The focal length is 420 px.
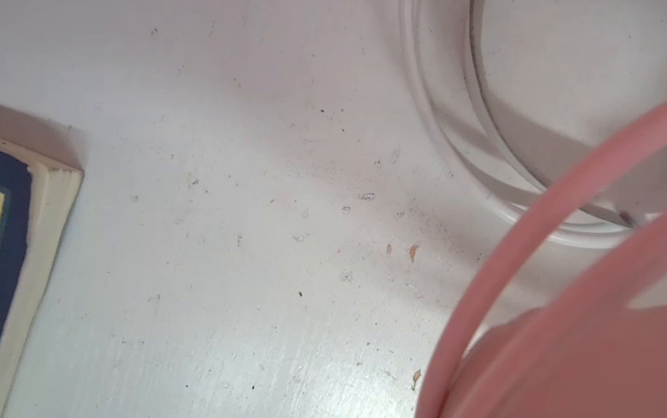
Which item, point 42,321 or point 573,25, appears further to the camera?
point 42,321

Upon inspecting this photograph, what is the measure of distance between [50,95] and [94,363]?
11.6 cm

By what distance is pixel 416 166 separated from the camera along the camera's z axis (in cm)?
20.5

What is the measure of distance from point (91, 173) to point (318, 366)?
0.438 feet

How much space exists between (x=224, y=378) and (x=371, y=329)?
7.6 centimetres

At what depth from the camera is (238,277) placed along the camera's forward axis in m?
0.21

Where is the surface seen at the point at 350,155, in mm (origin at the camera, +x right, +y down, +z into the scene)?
(10, -24, 207)

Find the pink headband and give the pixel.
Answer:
(630, 184)

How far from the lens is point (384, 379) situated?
213 millimetres

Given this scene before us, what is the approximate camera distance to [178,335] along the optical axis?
220mm

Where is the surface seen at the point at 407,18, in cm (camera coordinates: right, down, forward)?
(3.7, -8.4, 20.0)

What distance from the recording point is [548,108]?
0.647 feet

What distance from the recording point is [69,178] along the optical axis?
21.0 cm

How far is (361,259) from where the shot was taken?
210 mm

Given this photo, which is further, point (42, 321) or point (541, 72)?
point (42, 321)

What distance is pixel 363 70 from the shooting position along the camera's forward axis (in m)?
0.20

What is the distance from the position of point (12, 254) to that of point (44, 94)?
66 mm
